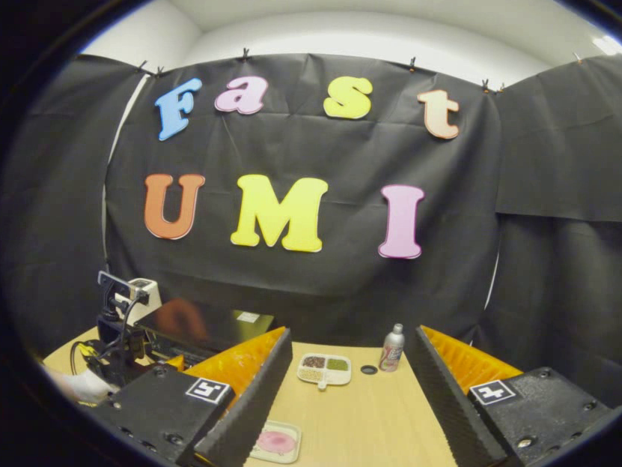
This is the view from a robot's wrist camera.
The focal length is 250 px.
If you measured from the camera, would point x=252, y=172 or the compartment dish at x=324, y=369 be closer? Answer in a sentence. Answer: The compartment dish at x=324, y=369 is closest.
How far away does point x=474, y=276 sit from the point where this was shot? Tell me briefly. Answer: Close to 731 millimetres.
Does point x=311, y=396 appear deeper in the image than point x=373, y=147? Answer: No
So how far away from us is point x=494, y=318 in this picture? Tell me briefly. Answer: Estimated at 624 millimetres.
Give me the range from the camera to point x=465, y=318. Tell me briefly. Answer: Maybe 742 millimetres.
please estimate depth for point x=468, y=148
Answer in a sentence. Answer: It's 729 millimetres away.
Could you work out the distance between the compartment dish at x=324, y=369 and point x=311, y=396? Tell me briefly. Answer: About 122 millimetres, straight-line.
If you stretched a string from point x=468, y=148 straight to point x=474, y=276, how long would it be? Tell me briefly. Answer: Roughly 576 millimetres in a straight line.
